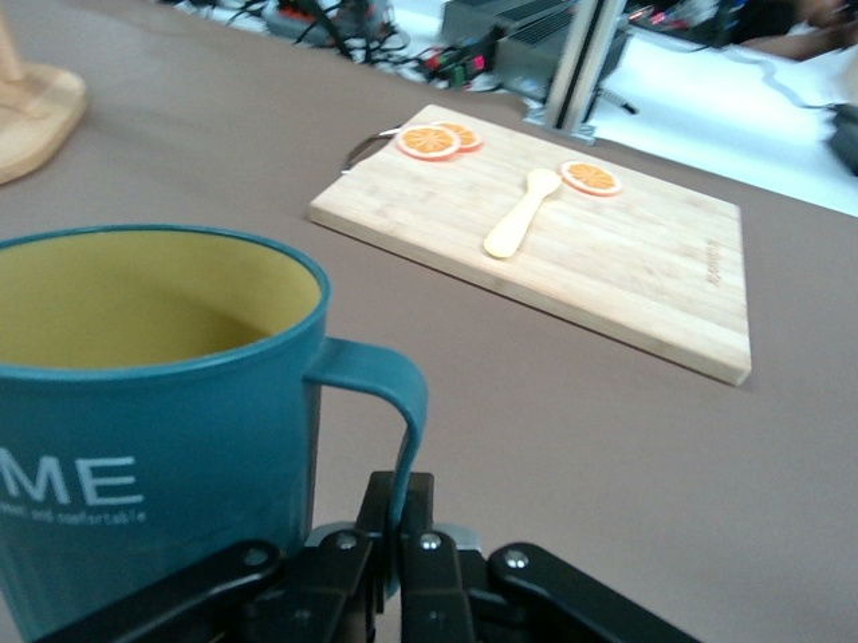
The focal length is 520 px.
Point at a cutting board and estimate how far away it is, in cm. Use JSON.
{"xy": [641, 267], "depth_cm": 39.8}
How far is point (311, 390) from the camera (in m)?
0.114
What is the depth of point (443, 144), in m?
0.474
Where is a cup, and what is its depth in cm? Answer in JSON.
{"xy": [109, 496], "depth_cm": 9.1}
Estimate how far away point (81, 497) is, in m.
0.090
